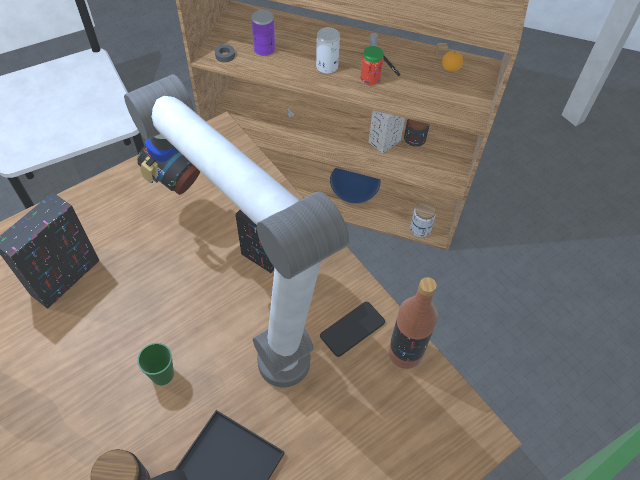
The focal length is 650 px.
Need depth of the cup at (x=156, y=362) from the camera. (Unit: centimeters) 136
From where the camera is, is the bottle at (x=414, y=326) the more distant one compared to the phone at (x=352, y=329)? no
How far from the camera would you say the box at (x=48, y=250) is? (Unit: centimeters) 134
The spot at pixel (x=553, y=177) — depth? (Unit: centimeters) 249
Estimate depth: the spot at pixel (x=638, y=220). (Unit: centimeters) 239
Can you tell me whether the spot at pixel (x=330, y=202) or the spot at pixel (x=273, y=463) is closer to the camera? spot at pixel (x=330, y=202)
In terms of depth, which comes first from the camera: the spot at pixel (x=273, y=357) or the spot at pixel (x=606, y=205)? spot at pixel (x=273, y=357)
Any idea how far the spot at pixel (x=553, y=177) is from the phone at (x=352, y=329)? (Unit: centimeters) 142
